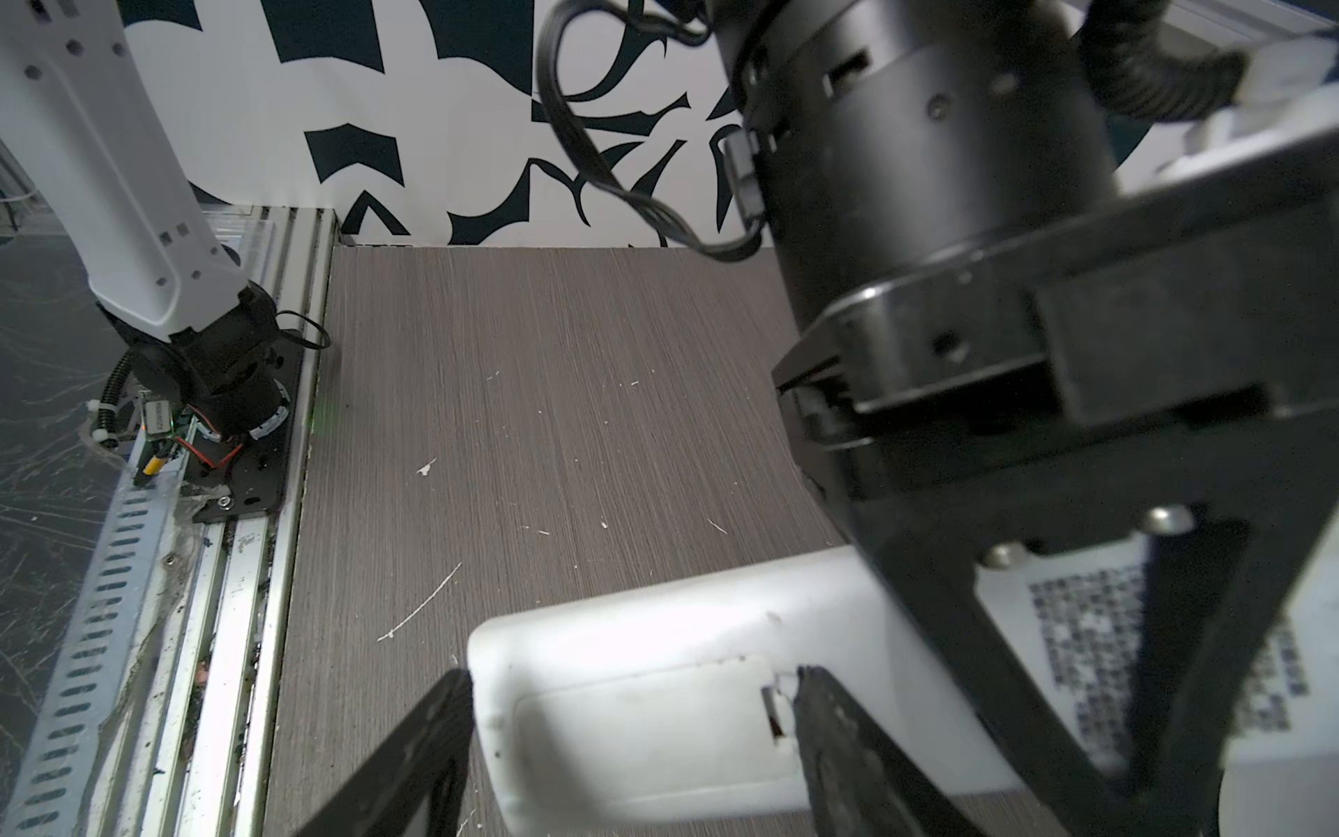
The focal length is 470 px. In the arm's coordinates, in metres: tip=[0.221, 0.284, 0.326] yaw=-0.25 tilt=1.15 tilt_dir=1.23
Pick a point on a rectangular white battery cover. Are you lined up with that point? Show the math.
Rectangular white battery cover: at (653, 750)
Going straight down, the gripper lands at: (629, 698)
Offset right in the image ≈ 0.006 m
Offset up in the image ≈ -0.009 m
Image right, in the arm's axes = (cos(yaw), sin(yaw)) = (cos(-0.25), sin(-0.25)) = (0.969, -0.247)
Image up, in the arm's axes = (-sin(yaw), cos(yaw)) = (0.247, 0.969)
Move = offset right × image right + offset up × image up = 0.006 × (0.969, -0.247) + (-0.009) × (0.247, 0.969) = (0.004, -0.010) m
Target = tip + move = (0.221, 0.284) + (0.004, -0.010) = (0.225, 0.274) m
Length of the move = √(0.004² + (-0.010)²) = 0.011 m
Lined up (within 0.02 m)? 0.011 < 0.02, so yes
